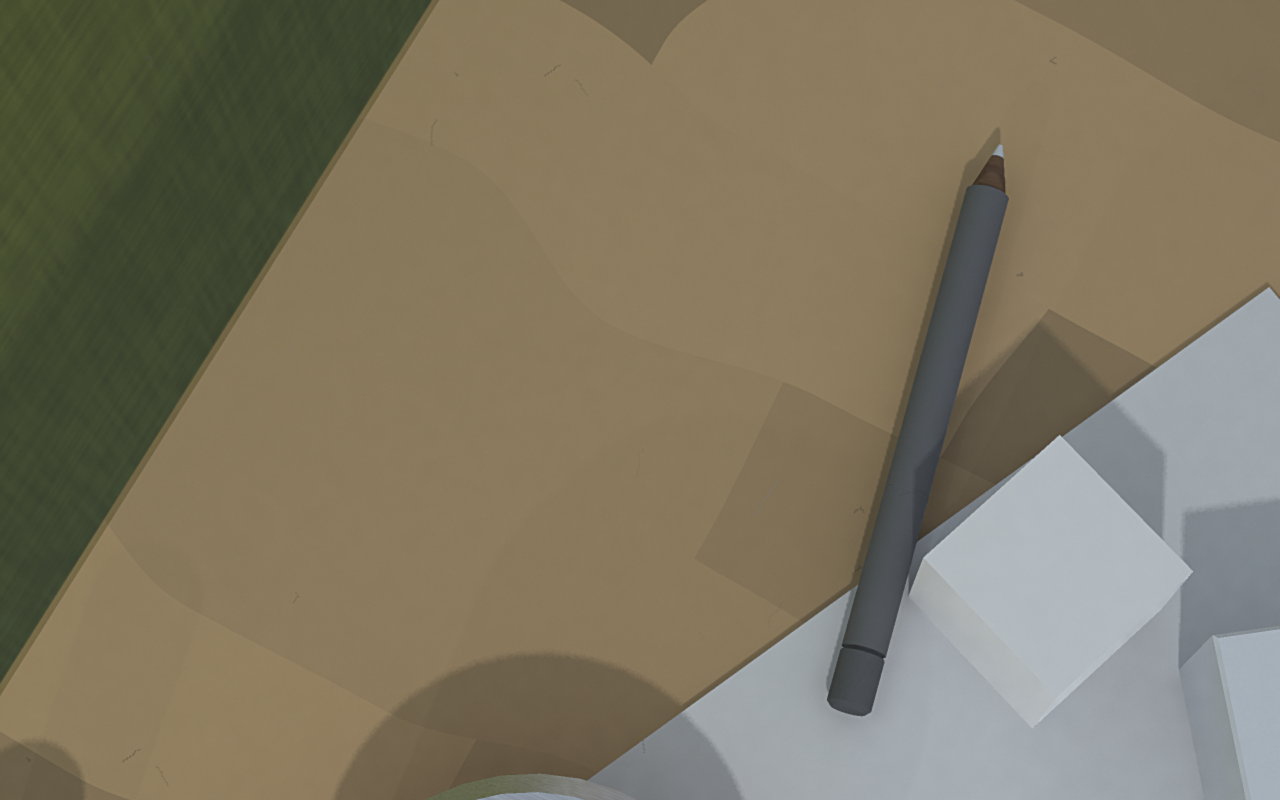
Input: Which is nearer to the camera, would you say: the pen located at 920,443 or the spot at pixel 43,560?
Output: pen located at 920,443
Input: i need the depth for the spot at pixel 990,632
I need it in m. Number only.
Output: 0.508
Input: What distance is the cube located at 1046,581 from the camera at in m? Number only.
Output: 0.508
Input: I'm checking: the spot at pixel 655,327 further than 1.2 m from the camera? Reply YES or NO.
Output: NO.
Input: Say the depth of the spot at pixel 1048,394. I need it in m. Number only.
Output: 0.557
Input: Camera-to-spot at pixel 865,565 range in m? Number only.
Output: 0.539
